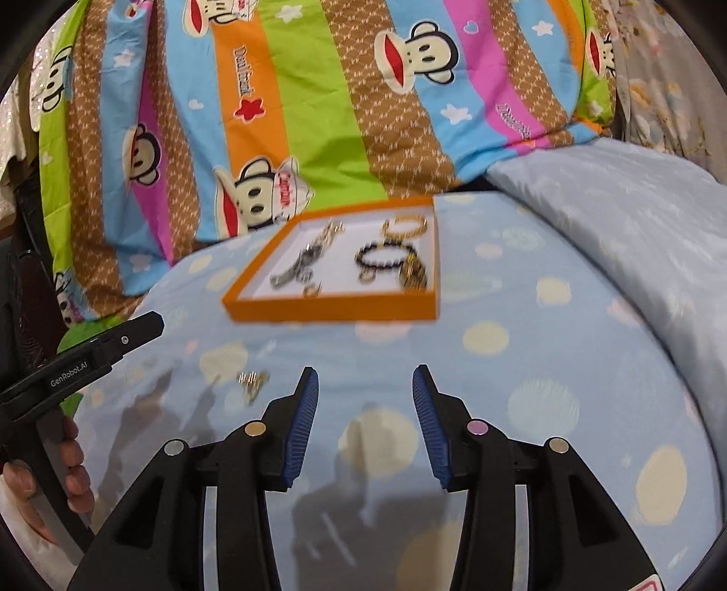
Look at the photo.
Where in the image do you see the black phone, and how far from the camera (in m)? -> I don't see any black phone in this image.
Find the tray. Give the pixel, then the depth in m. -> <336, 311>, 0.23m
